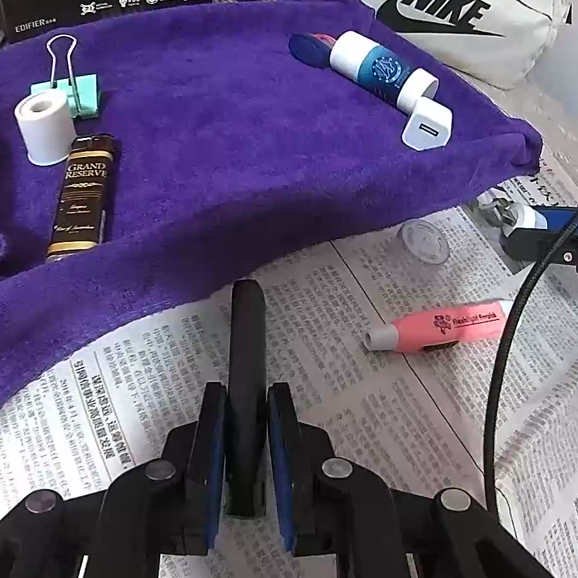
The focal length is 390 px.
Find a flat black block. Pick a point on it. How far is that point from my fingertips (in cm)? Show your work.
Where the fingertips would meet: at (243, 396), depth ~ 13.1 cm
Flat black block: at (248, 362), depth ~ 11.9 cm
Forward = object depth - fingertip depth = 11.9 - 13.1 = -1.2 cm
Right of the fingertips ~ 0.1 cm
Down from the fingertips ~ -1.4 cm
Total distance = sqrt(forward**2 + right**2 + down**2) = sqrt((-1.2)**2 + 0.1**2 + (-1.4)**2) = 1.8 cm
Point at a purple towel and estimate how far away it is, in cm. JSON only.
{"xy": [225, 161], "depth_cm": 18.8}
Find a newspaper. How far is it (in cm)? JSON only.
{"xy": [138, 426], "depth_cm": 12.6}
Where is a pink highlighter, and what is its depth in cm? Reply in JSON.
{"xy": [440, 328], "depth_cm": 14.5}
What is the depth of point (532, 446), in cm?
12.7
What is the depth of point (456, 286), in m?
0.172
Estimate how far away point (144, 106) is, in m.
0.206
